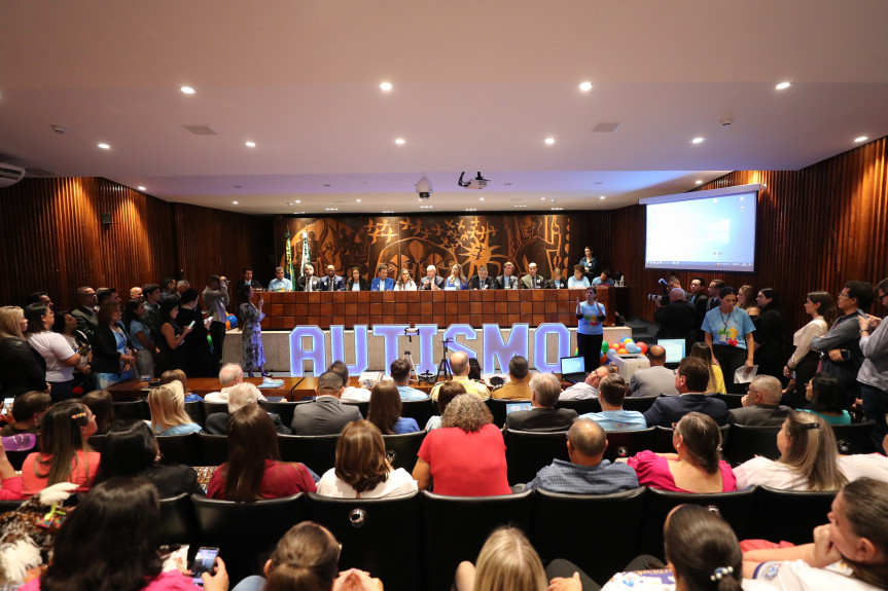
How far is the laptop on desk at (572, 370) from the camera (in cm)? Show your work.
Edge pixels: (572, 356), (572, 384)
Real size ≈ 32.9 cm
Size in the image = 384 − 356 = 28 px
Focal length ≈ 460 px
Depth = focal length × real size / size in the image = 460 × 32.9 / 28 = 540.5 cm
